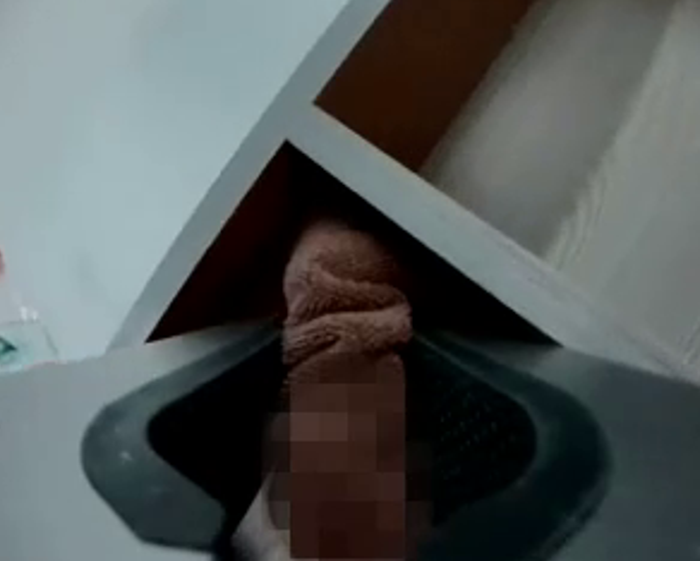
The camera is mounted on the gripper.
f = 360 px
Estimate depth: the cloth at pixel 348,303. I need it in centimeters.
9.7 centimeters
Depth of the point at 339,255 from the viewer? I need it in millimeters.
99 millimeters
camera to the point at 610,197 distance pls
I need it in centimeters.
17.4 centimeters
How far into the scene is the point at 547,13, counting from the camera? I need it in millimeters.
170 millimeters
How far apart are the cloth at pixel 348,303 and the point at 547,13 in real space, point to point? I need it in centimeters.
22.4 centimeters
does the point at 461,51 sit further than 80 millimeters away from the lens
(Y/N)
Y
